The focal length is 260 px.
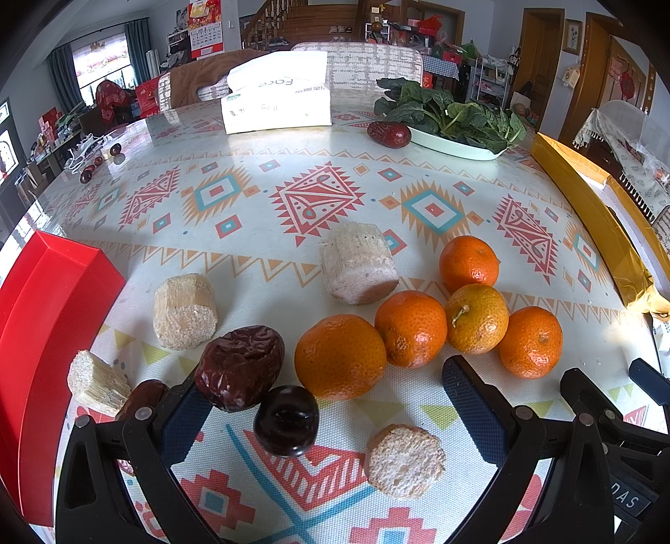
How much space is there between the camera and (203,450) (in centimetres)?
8.8

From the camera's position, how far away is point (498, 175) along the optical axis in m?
0.23

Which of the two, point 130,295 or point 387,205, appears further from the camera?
point 387,205

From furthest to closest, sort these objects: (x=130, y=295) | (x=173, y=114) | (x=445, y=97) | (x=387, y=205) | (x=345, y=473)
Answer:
(x=173, y=114) → (x=445, y=97) → (x=387, y=205) → (x=130, y=295) → (x=345, y=473)

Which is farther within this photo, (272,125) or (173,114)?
(173,114)

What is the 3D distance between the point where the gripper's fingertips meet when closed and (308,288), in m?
0.04

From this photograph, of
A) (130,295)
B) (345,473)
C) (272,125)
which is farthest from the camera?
(272,125)

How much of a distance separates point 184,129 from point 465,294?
485mm

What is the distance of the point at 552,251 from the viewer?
0.536 ft

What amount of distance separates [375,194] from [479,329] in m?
0.14

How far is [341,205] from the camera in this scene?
186mm

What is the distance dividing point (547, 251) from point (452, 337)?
0.15 meters

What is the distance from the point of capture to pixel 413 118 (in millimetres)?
241

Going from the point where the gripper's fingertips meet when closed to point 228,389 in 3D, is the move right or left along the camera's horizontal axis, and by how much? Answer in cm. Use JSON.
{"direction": "left", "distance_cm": 3.6}

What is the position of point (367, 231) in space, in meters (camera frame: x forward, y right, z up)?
(0.124, 0.016, 0.025)

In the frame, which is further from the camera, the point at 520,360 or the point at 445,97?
the point at 445,97

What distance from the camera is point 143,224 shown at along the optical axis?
18.1cm

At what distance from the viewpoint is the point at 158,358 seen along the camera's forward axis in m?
0.11

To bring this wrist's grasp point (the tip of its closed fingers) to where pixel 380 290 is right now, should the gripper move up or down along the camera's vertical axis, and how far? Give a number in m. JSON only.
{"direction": "up", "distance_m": 0.031}

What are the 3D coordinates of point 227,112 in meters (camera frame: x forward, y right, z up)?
(0.253, -0.135, 0.214)

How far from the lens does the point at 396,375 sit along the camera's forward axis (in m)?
0.11

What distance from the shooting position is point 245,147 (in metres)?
0.26

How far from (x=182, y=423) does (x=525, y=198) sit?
0.33 meters

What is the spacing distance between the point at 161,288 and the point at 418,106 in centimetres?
30.4

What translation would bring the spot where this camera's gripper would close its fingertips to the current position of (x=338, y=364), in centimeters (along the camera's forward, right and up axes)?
(-4.6, 0.2, 0.7)

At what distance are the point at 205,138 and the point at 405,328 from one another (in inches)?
14.29

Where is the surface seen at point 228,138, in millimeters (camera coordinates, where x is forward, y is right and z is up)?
(280, -139, 189)
